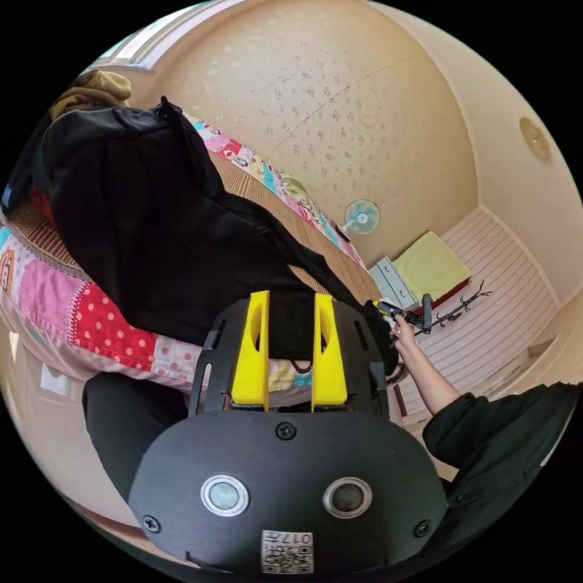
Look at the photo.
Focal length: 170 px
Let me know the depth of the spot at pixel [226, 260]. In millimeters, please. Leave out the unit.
358
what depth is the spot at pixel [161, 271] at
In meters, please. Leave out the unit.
0.233
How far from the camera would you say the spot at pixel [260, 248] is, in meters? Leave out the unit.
0.442
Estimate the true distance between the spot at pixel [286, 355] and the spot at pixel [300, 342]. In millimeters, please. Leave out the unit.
61
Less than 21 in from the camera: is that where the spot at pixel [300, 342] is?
yes
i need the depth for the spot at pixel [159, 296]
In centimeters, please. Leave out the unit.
21.6
